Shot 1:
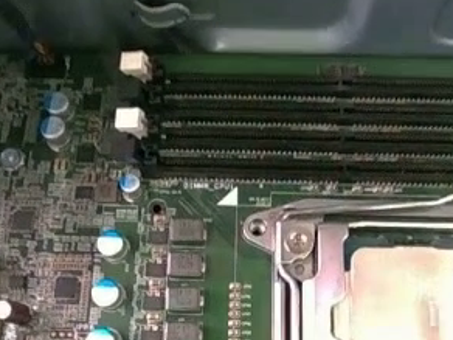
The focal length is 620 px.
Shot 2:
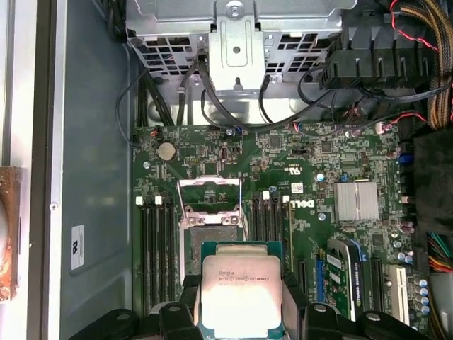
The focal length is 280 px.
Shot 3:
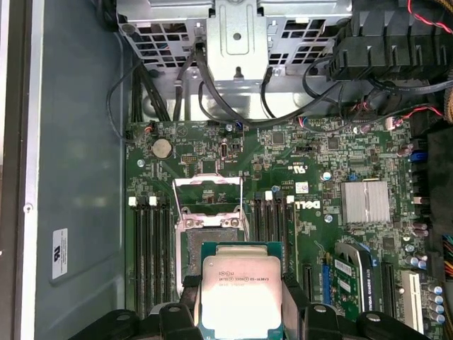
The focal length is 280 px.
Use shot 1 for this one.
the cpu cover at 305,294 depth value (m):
0.18
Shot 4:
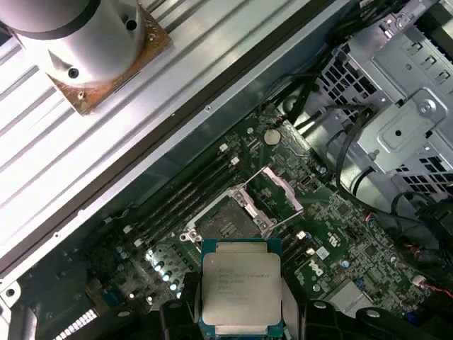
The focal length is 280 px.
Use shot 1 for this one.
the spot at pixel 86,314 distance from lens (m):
0.19
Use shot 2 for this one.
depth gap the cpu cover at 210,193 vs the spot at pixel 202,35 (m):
0.06
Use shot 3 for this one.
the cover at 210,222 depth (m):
0.29
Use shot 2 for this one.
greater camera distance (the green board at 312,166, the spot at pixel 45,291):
green board at 312,166
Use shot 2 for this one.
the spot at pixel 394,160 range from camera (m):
0.32
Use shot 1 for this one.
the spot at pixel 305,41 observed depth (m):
0.21
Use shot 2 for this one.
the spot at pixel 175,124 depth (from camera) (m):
0.34
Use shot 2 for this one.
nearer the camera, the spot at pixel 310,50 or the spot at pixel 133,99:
spot at pixel 310,50
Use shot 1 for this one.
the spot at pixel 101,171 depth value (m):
0.20
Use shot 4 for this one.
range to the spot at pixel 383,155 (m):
0.26
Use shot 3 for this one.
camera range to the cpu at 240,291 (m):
0.15
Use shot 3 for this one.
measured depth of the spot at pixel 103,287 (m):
0.24
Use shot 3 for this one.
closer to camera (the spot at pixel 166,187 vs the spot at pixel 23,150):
spot at pixel 23,150
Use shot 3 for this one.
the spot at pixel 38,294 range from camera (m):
0.16
